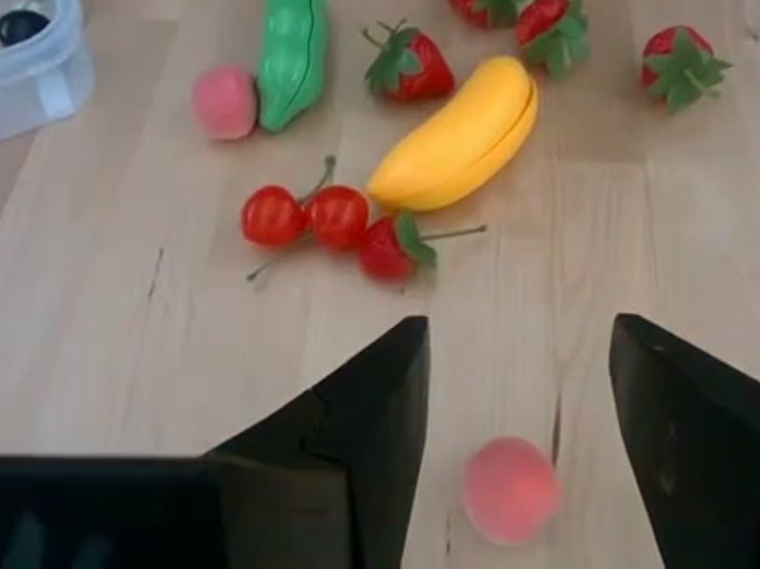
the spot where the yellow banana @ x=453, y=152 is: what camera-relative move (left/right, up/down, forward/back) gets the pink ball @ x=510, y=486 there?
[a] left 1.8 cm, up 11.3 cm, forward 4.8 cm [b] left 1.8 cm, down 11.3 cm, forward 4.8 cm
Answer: a
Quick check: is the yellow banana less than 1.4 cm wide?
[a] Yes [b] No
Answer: b
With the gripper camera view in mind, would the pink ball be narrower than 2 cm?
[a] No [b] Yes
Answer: a
